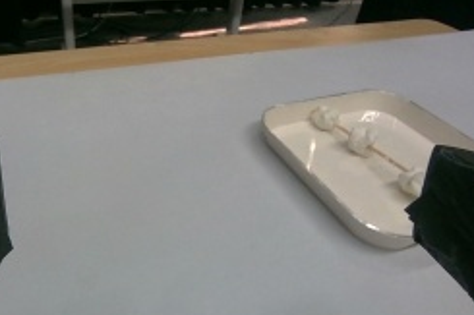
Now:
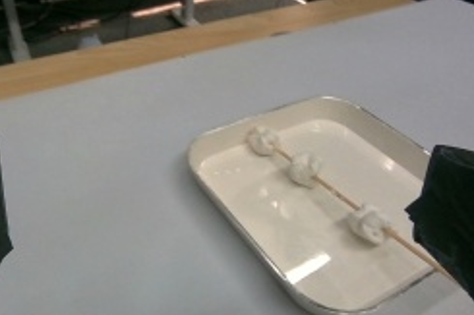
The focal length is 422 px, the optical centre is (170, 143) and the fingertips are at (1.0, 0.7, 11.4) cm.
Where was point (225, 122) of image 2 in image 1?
[292, 101]
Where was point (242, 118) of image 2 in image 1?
[307, 100]
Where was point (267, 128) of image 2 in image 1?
[330, 108]
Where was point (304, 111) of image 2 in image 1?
[360, 100]
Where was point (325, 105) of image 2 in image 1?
[379, 98]
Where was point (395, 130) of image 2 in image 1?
[441, 121]
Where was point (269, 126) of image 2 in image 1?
[331, 107]
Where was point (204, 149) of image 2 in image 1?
[275, 118]
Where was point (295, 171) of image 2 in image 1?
[353, 140]
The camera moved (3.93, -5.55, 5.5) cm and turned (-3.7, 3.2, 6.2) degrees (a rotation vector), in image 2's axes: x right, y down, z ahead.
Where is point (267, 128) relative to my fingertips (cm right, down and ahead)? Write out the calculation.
Match in image 1: (330, 108)
Lens distortion: small
With the camera's turn undone = (330, 108) rotated by (3.7, -3.2, -6.2) degrees = (299, 66)
Disparity in y = 66 - 128 = -62 px
Pixels from centre = 66 - 143 = -77 px
Depth = (focal length * move down - pixels from centre * move ahead) / disparity = (422 * (-5.55) - (-77) * 5.5) / (-62) = (-2342.1 - (-423.5)) / (-62) = -1918.6 / (-62) = 30.9 cm
Right of the camera = (x - centre x) * depth / focal length = (267 - 170) * 30.9 / 422 = 7.1 cm
Down from the camera = (y - centre y) * depth / focal length = (128 - 143) * 30.9 / 422 = -1.1 cm
Offset = (right, down, depth) - fingertips = (7.1, -1.1, 30.9) - (1.0, 0.7, 11.4) = (6.1, -1.8, 19.5) cm
Between the fingers? no
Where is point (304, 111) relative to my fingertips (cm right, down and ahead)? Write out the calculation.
Match in image 1: (360, 100)
Lens distortion: small
With the camera's turn undone = (360, 100) rotated by (3.7, -3.2, -6.2) degrees = (327, 55)
Disparity in y = 55 - 111 = -56 px
Pixels from centre = 55 - 143 = -88 px
Depth = (focal length * move down - pixels from centre * move ahead) / disparity = (422 * (-5.55) - (-88) * 5.5) / (-56) = (-2342.1 - (-484)) / (-56) = -1858.1 / (-56) = 33.2 cm
Right of the camera = (x - centre x) * depth / focal length = (304 - 170) * 33.2 / 422 = 10.5 cm
Down from the camera = (y - centre y) * depth / focal length = (111 - 143) * 33.2 / 422 = -2.5 cm
Offset = (right, down, depth) - fingertips = (10.5, -2.5, 33.2) - (1.0, 0.7, 11.4) = (9.5, -3.2, 21.8) cm
Between the fingers? no
